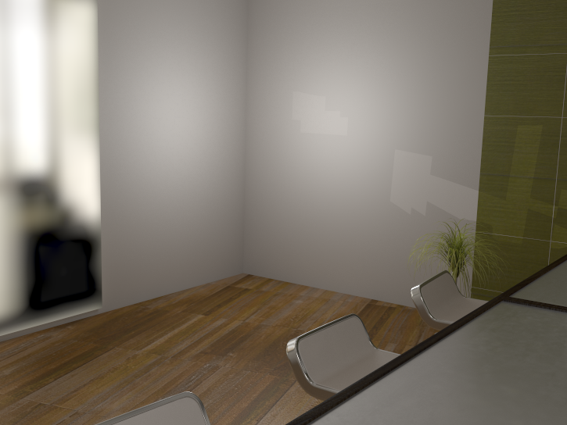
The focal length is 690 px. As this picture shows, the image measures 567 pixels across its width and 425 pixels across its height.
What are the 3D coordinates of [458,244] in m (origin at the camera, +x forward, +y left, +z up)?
(4.05, -1.00, -0.18)

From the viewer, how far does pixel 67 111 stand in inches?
181

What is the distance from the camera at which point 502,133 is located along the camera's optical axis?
4959 mm

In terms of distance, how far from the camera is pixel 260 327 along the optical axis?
4848 mm

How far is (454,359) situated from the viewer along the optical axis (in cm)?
113

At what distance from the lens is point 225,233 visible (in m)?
6.16

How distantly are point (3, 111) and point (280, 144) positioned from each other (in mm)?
2508

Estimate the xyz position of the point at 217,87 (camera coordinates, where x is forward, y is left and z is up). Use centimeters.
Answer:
(586, 56, 106)

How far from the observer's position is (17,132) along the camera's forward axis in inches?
169

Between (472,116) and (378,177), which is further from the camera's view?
(378,177)

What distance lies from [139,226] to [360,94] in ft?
6.64

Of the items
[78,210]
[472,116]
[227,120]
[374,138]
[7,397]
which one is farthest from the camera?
[227,120]

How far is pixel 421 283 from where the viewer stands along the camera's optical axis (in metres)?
2.76

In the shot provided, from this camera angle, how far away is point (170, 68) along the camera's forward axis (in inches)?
212

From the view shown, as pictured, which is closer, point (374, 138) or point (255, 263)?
point (374, 138)

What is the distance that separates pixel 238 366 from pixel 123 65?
2.35 metres

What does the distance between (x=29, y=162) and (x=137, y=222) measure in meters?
1.09

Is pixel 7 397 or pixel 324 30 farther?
pixel 324 30

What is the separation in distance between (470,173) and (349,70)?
4.17 ft

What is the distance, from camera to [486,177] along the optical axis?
5.05m

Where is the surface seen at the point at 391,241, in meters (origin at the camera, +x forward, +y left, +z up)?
(5.54, -0.85, -0.23)

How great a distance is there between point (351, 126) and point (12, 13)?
2.69m

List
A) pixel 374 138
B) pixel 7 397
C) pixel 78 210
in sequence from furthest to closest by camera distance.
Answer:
pixel 374 138 → pixel 78 210 → pixel 7 397
